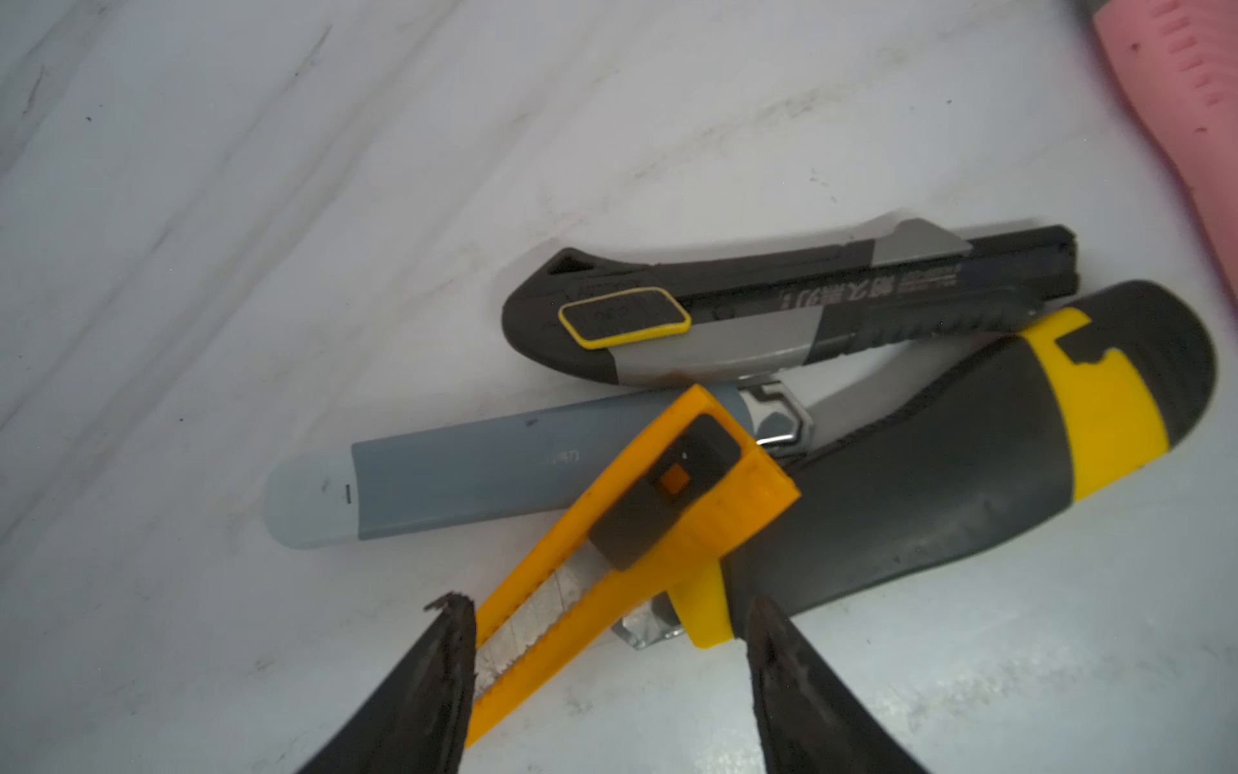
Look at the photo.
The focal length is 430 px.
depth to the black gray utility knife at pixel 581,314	11.8 centimetres
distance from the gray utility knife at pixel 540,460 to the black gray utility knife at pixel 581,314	4.0 centimetres
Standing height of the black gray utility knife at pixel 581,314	2.1 centimetres
